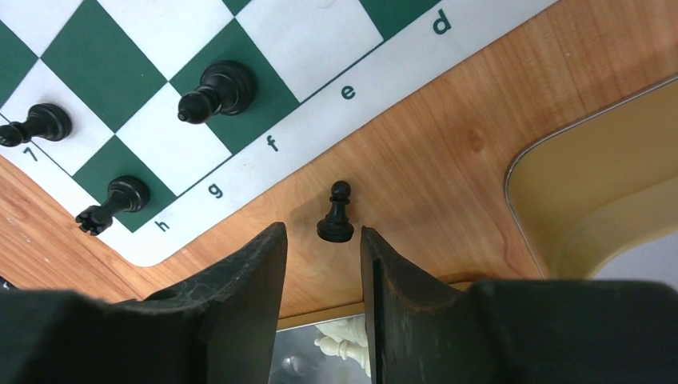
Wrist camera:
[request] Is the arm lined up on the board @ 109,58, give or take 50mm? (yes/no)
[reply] No
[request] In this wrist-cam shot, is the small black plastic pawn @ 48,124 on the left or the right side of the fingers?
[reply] Left
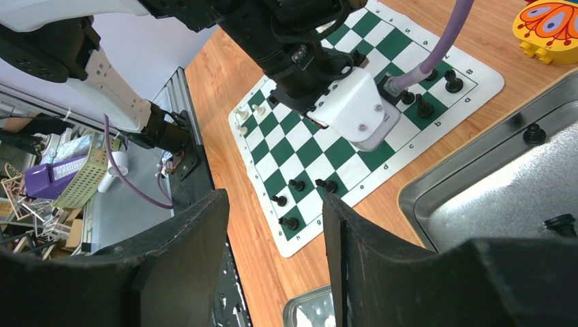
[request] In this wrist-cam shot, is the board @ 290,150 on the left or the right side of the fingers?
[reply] Right
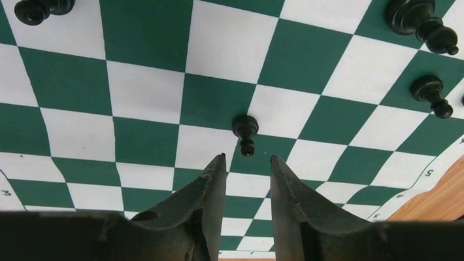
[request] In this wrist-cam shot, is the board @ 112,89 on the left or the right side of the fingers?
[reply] Left
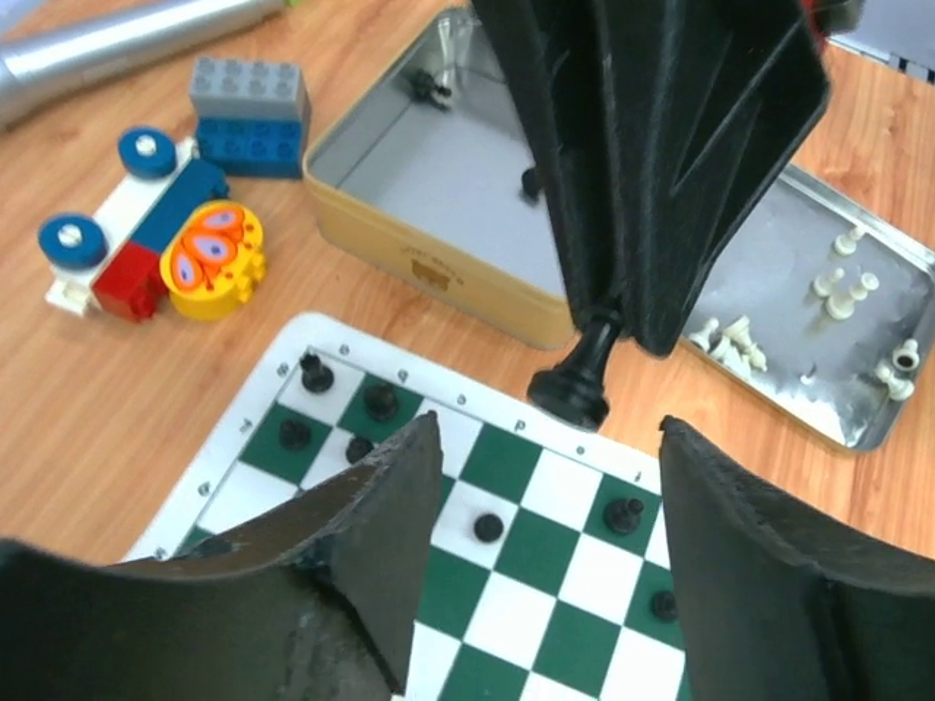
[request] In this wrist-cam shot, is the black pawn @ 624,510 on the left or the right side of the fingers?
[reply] Right
